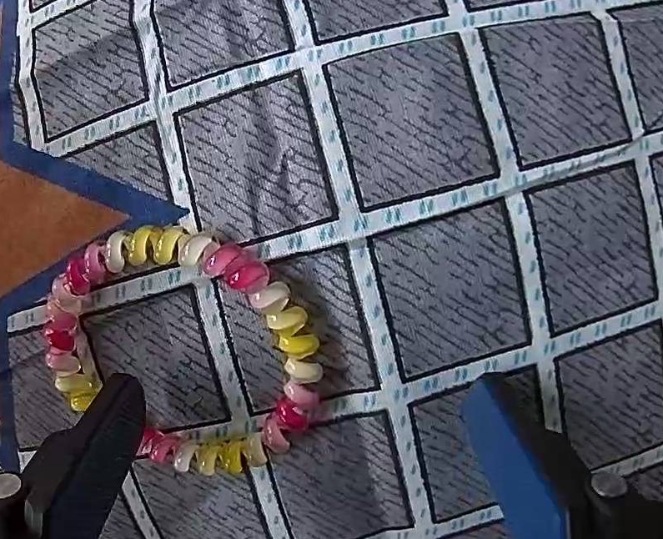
point (443, 450) depth value:
12 centimetres
point (547, 346) distance from point (102, 352):
12 centimetres
point (273, 180) camera range:
12 centimetres
point-to-point distance point (443, 450)–point (318, 208):
7 centimetres
est. distance point (383, 215) to point (273, 180):
3 centimetres
camera-to-point (102, 352) distance:
13 centimetres
